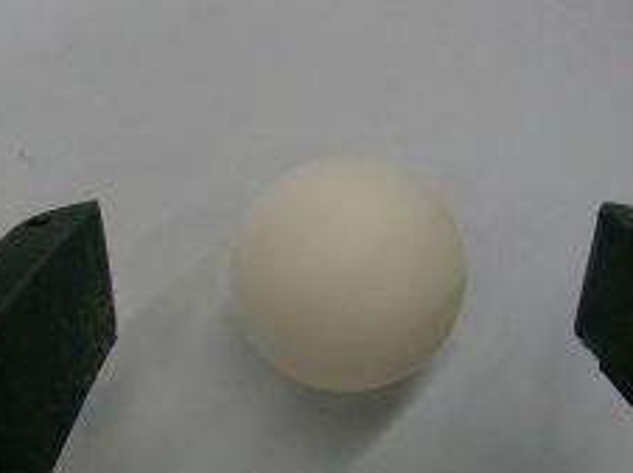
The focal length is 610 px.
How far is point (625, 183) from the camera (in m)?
0.143
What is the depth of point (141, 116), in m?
0.133
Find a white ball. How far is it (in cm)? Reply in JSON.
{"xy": [345, 267], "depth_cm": 8.7}
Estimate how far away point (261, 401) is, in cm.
11.5
